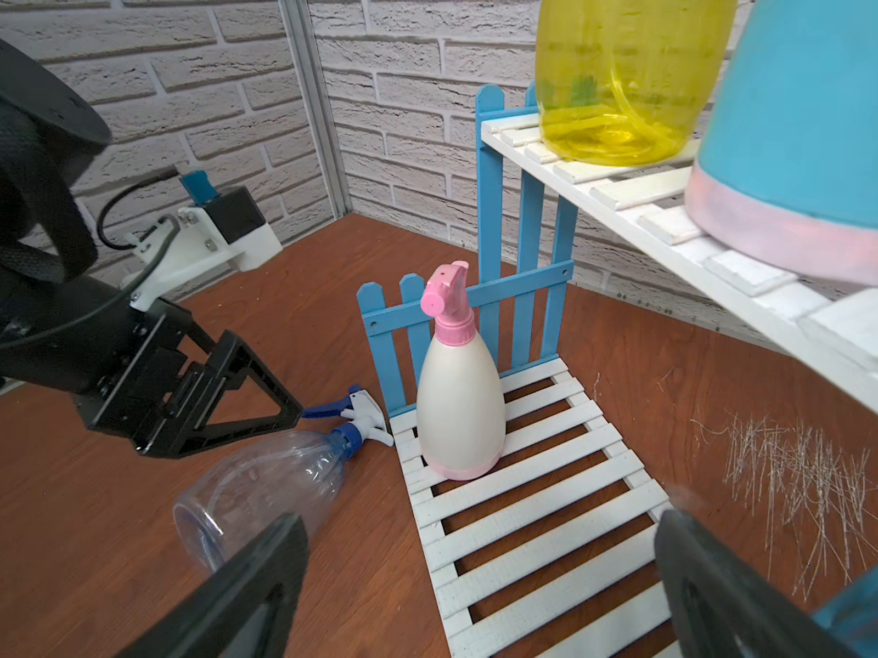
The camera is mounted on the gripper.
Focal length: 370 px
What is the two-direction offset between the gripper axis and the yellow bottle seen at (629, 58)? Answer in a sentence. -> The in-plane displacement from the gripper axis to the yellow bottle seen at (629, 58) amounts to 6.1 cm right and 11.2 cm up.
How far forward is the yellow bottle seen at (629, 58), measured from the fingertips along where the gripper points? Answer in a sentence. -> Along where the gripper points, the separation between its tips and the yellow bottle seen at (629, 58) is 12.8 cm.
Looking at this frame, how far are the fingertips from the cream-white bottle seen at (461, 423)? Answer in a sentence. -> The straight-line distance between the gripper tips and the cream-white bottle seen at (461, 423) is 22.4 cm.
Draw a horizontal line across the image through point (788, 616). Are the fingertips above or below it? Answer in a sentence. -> In the image, the fingertips are above point (788, 616).
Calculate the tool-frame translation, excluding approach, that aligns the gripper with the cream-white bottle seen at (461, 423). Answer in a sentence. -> The alignment correction needed for the cream-white bottle seen at (461, 423) in the gripper's frame is 2.2 cm left and 12.5 cm down.
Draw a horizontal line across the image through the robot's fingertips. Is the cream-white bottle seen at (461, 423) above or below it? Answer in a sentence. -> The cream-white bottle seen at (461, 423) appears above the robot's fingertips in the image.
